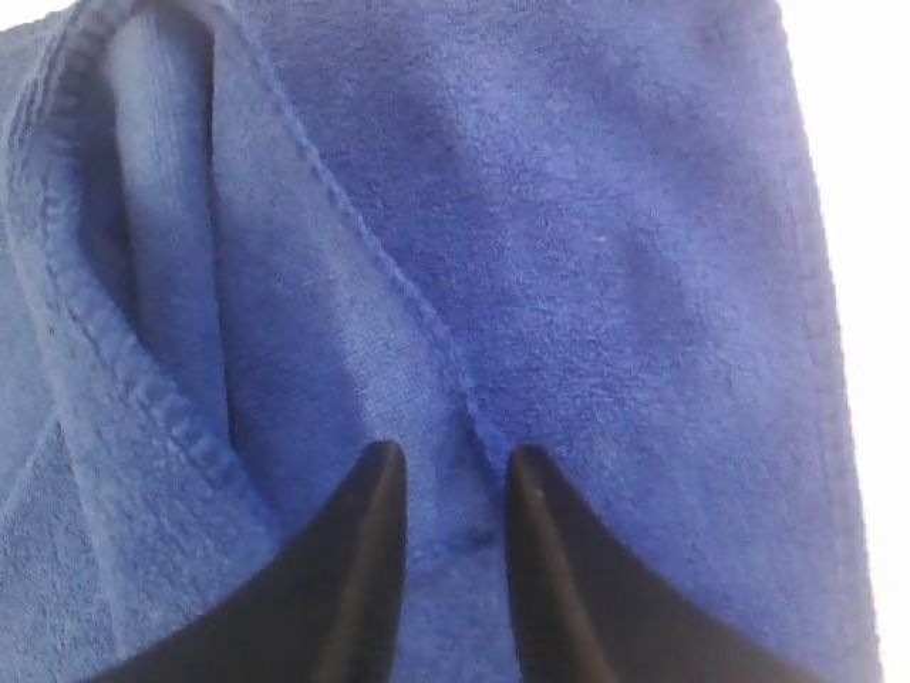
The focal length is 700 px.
### What's the distance from the claw tips to the cloth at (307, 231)?
approx. 61 mm

